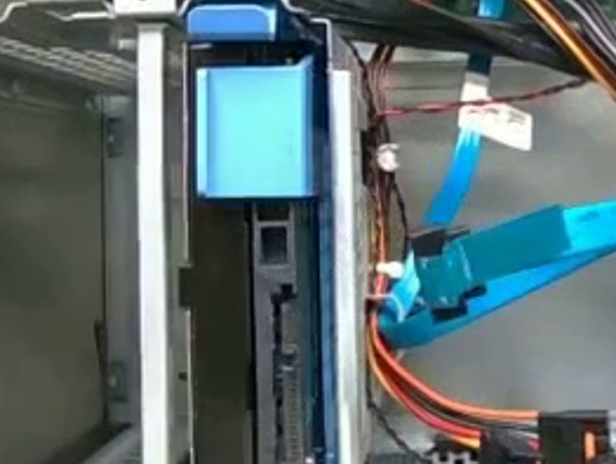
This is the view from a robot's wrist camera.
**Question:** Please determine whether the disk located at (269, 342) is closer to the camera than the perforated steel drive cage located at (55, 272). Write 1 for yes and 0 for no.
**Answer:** 1

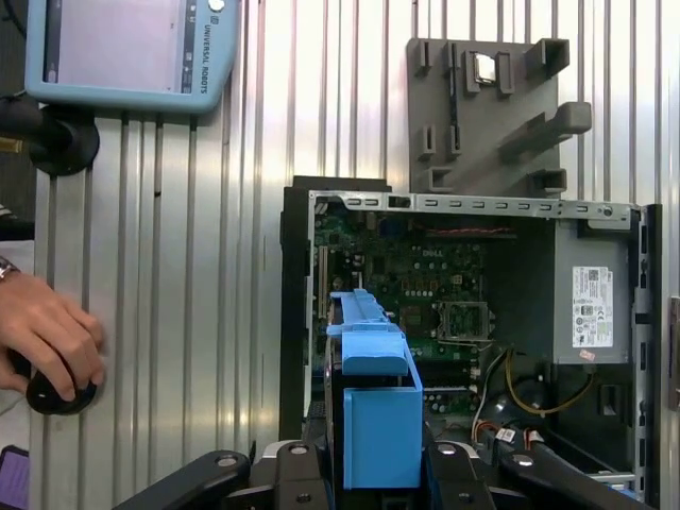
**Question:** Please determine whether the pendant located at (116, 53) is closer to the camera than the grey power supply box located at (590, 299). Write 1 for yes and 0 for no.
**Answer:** 0

